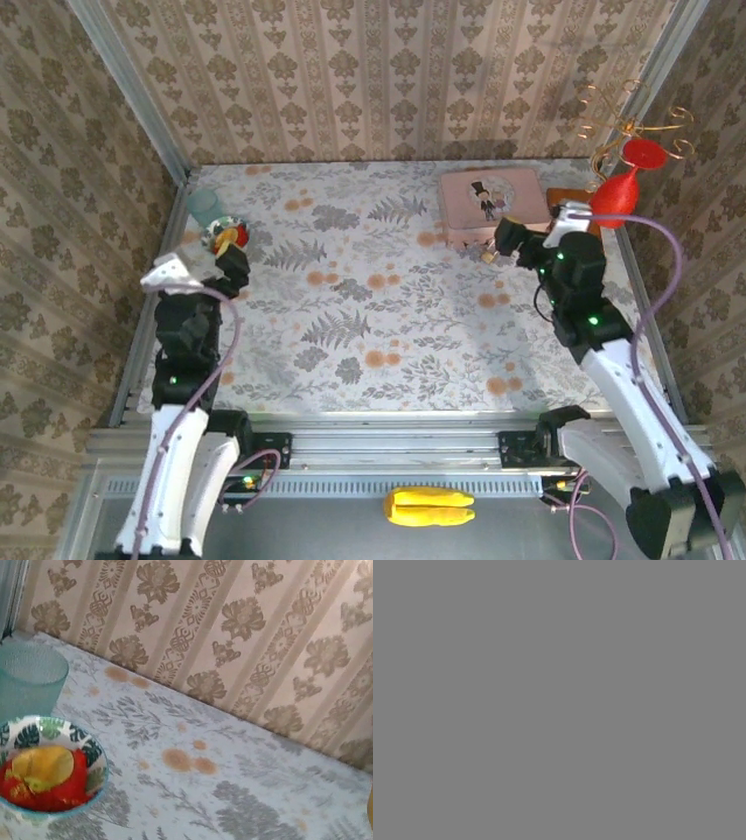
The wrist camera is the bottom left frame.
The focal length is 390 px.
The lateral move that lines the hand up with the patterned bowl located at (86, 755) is 3.4 in to the left.
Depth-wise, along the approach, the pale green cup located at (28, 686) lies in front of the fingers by 10.7 in.
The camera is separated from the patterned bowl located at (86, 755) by 16.4 in.
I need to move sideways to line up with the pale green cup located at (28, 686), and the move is 5.5 in to the left.
